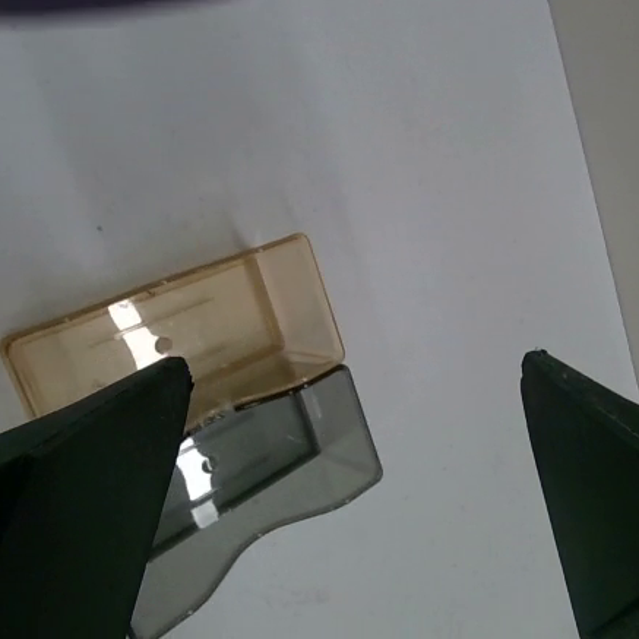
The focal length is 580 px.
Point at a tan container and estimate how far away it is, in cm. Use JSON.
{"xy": [249, 318], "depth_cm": 37.3}
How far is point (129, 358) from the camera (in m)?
0.328
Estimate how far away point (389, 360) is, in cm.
44.3
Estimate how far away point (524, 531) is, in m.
0.543
